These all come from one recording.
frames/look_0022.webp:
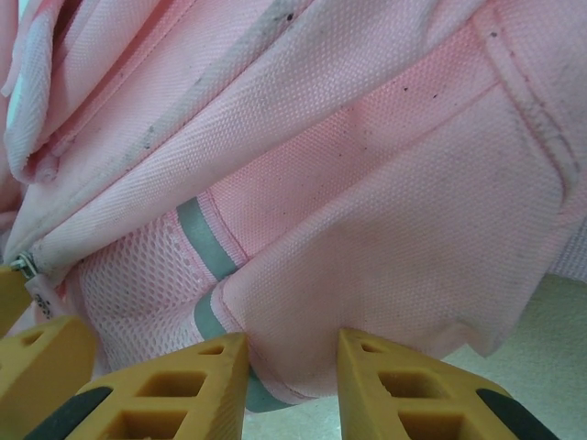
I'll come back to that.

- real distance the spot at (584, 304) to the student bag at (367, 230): 64 mm.
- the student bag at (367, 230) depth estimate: 78 mm.
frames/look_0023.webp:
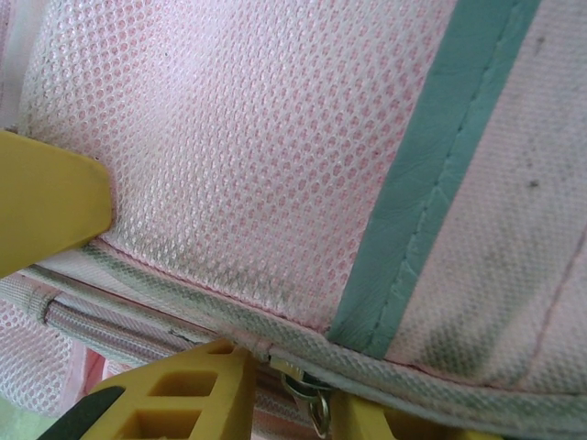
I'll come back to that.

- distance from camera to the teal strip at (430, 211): 61 mm.
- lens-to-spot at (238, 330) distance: 70 mm.
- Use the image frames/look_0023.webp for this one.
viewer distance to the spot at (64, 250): 72 mm.
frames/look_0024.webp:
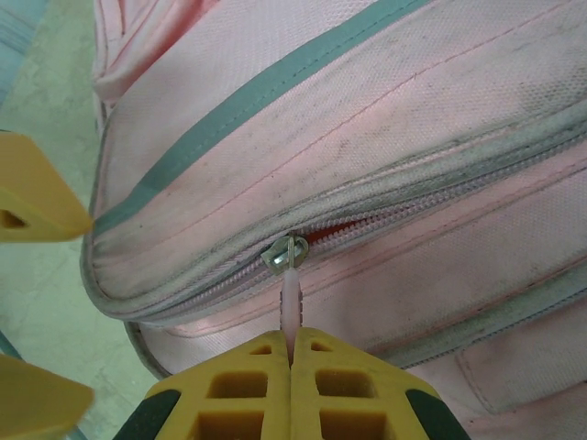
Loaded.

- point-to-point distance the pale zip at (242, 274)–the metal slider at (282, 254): 17 mm.
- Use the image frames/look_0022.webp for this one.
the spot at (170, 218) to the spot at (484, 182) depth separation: 34 mm.
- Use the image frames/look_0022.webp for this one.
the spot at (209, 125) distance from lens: 76 mm.
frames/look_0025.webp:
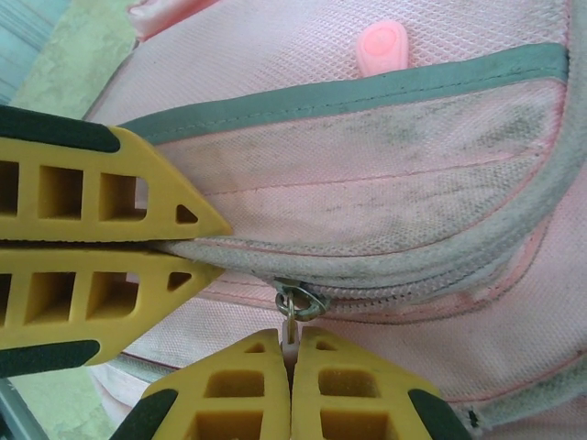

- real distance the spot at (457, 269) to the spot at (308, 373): 42 mm.
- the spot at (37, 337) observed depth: 76 mm.
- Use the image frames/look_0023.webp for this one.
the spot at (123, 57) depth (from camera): 76 mm.
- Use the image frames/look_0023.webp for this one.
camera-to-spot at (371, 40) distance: 63 mm.
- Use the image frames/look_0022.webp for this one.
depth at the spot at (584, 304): 92 mm.
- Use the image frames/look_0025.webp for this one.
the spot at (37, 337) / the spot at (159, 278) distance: 27 mm.
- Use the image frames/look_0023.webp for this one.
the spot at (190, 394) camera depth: 73 mm.
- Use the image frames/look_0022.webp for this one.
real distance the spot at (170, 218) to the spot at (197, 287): 22 mm.
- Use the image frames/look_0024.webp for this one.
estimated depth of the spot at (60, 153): 438 mm.
